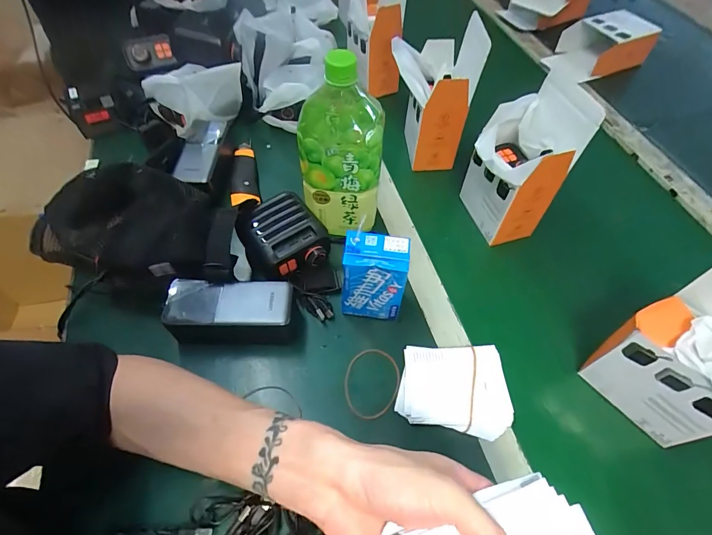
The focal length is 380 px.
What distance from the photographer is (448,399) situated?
1.255 ft

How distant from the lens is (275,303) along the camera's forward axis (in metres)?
0.392

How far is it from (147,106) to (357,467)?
594 mm

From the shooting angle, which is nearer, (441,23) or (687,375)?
(687,375)

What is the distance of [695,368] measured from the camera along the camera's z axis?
305 millimetres

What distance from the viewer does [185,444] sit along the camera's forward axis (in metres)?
0.278

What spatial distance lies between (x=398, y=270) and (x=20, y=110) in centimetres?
197.5

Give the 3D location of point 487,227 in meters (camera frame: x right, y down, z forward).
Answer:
(0.173, -0.053, 0.498)

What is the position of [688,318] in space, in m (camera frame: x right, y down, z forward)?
(0.288, 0.044, 0.326)

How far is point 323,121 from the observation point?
1.447 ft

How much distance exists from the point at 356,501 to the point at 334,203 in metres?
0.311

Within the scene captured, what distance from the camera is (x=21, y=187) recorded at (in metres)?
1.612

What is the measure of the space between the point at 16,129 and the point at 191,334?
181.2 centimetres

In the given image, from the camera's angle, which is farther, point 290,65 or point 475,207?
point 290,65

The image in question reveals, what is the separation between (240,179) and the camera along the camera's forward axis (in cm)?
52.4

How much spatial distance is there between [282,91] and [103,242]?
0.963ft

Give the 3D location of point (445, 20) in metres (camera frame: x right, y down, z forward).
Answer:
(0.184, -0.510, 0.779)

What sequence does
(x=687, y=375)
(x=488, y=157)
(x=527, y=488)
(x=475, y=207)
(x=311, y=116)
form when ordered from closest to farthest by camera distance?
1. (x=527, y=488)
2. (x=687, y=375)
3. (x=488, y=157)
4. (x=311, y=116)
5. (x=475, y=207)

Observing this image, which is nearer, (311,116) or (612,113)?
(311,116)

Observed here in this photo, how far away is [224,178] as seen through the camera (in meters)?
0.518

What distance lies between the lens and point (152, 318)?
0.434 meters

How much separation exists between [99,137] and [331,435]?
546 millimetres

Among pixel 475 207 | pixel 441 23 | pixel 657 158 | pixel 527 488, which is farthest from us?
pixel 441 23
